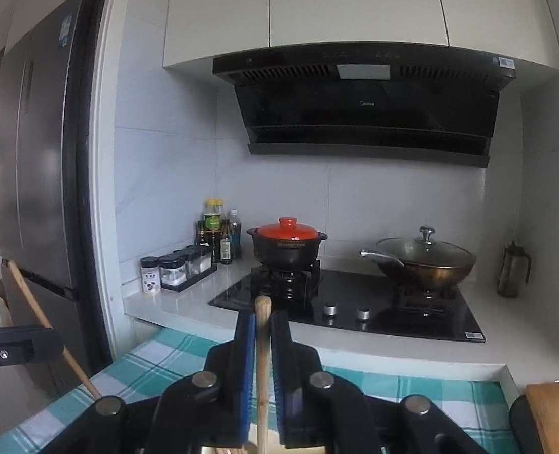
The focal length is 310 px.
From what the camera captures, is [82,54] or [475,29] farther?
[82,54]

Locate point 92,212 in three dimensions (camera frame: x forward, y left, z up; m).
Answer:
(0.726, 0.496, 0.042)

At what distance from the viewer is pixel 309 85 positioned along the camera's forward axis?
3.050ft

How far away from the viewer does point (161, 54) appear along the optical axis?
870 mm

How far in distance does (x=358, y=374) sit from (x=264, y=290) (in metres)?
0.402

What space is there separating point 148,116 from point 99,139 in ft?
0.720

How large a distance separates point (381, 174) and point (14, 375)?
7.577 ft

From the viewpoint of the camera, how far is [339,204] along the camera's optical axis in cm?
116.8

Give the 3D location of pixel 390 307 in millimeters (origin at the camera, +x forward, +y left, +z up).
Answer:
(827, -319, -226)

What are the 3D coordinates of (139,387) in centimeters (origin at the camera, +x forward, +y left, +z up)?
(52.9, 28.4, -33.0)

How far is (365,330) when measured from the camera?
0.710 meters

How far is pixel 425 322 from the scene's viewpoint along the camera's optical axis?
731 mm

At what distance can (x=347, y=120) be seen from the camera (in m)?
0.966

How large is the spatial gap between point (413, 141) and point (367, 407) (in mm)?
1041

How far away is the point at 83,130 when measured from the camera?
0.696m

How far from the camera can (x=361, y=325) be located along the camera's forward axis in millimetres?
736

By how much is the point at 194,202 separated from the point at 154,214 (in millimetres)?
237

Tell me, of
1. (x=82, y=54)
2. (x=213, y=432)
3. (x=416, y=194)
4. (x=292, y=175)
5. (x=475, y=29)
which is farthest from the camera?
(x=292, y=175)

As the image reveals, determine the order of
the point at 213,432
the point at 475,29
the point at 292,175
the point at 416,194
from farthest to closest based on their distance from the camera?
the point at 292,175 > the point at 416,194 > the point at 475,29 > the point at 213,432

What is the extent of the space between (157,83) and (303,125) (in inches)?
20.08

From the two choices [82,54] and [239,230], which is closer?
[82,54]

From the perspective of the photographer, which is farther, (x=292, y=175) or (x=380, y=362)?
(x=292, y=175)

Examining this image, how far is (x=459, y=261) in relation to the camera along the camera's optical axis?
2.388ft
